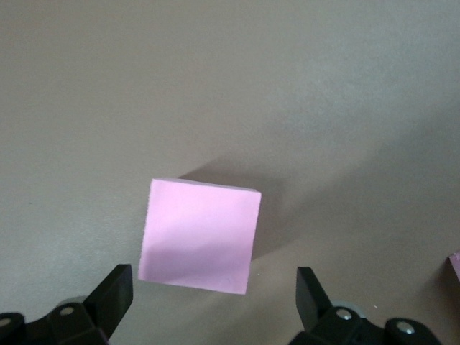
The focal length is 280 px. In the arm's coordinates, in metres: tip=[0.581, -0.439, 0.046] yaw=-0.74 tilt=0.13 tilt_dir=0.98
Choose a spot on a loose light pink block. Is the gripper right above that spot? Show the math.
Loose light pink block: at (199, 236)
Spot straight below the gripper: (214, 280)
Gap right in the picture ≈ -0.008 m
Gap up in the picture ≈ 0.028 m
Picture right, in the arm's axes = (cos(yaw), sin(yaw)) = (cos(-0.74), sin(-0.74)) = (0.738, -0.674)
Picture up, in the arm's axes = (-sin(yaw), cos(yaw)) = (0.674, 0.738)
Move = gap right · picture right + gap up · picture up = -0.008 · (0.738, -0.674) + 0.028 · (0.674, 0.738) = (0.013, 0.026) m
New position = tip + move = (0.581, -0.439) + (0.013, 0.026) = (0.594, -0.413) m
Length of the move = √(0.013² + 0.026²) = 0.029 m
Lined up (within 0.02 m)? 0.029 ≥ 0.02, so no
